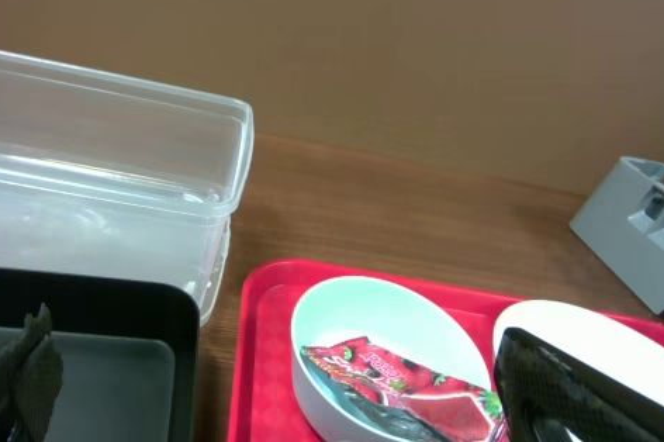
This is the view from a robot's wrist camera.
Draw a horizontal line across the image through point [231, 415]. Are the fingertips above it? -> Yes.
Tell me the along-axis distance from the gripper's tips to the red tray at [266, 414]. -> Approx. 0.112 metres.
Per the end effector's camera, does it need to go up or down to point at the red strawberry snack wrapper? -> Down, as the camera sees it.
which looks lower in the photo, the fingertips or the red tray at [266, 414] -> In the photo, the red tray at [266, 414] appears lower than the fingertips.
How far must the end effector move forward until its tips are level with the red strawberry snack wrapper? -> Estimated 0.105 metres.
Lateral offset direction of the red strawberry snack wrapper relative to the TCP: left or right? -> Right, no doubt.
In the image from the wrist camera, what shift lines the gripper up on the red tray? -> Shift it 0.006 metres to the left and 0.164 metres down.
